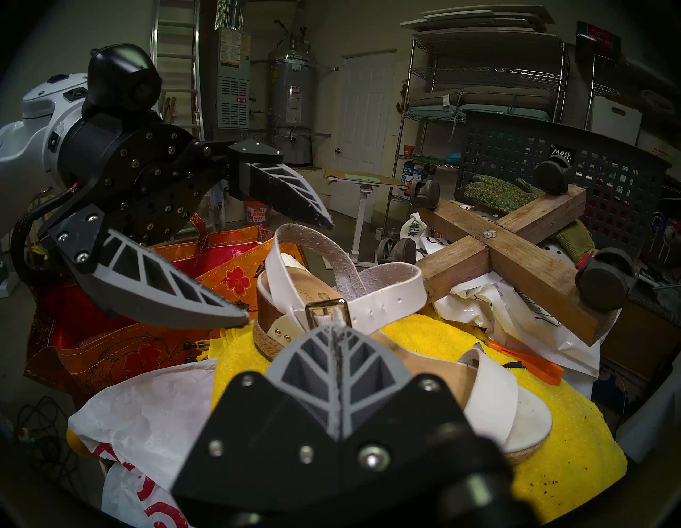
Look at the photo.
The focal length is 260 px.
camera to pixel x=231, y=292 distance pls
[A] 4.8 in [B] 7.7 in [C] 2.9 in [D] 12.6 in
[D]
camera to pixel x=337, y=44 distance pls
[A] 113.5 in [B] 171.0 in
[A]
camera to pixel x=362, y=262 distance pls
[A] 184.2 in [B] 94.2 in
[B]
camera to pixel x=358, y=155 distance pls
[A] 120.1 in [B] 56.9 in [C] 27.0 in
[A]
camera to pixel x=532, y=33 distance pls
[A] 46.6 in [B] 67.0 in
[A]
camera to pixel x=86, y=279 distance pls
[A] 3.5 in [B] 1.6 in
[A]
